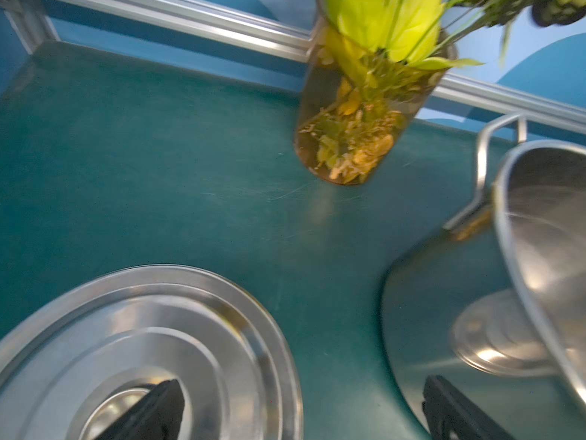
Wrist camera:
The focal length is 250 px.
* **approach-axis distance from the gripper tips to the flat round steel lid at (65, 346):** 7.8 cm.
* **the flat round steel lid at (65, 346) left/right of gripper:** Left.
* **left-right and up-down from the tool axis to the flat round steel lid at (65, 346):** Left: 18.9 cm, down: 7.7 cm.
